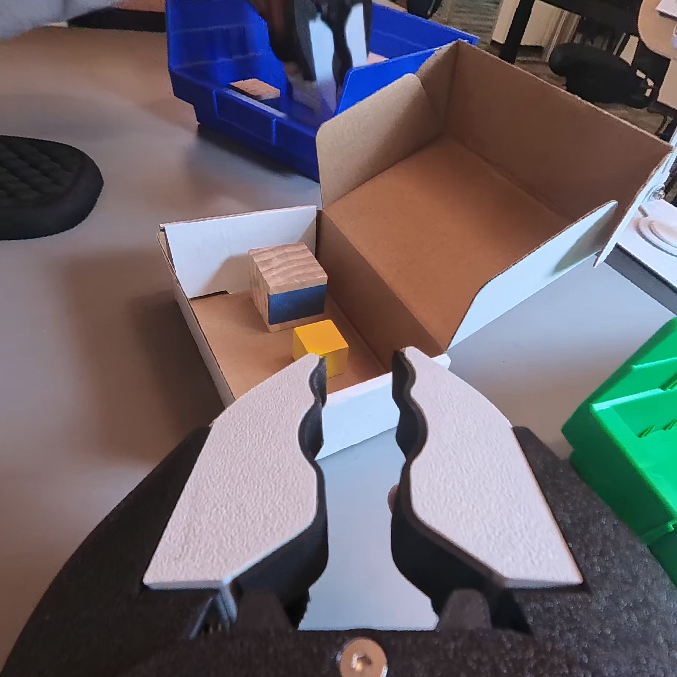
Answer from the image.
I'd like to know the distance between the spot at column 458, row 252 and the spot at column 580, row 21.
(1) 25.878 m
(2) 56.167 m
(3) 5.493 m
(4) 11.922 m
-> 3
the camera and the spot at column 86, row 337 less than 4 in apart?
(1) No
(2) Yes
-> 1
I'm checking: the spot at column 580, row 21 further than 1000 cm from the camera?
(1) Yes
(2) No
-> 2
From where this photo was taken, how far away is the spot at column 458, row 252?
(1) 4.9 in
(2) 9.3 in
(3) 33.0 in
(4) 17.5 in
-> 2
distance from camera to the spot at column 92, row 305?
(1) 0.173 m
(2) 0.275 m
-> 2
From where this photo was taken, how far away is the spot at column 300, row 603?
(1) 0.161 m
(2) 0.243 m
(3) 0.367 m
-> 1
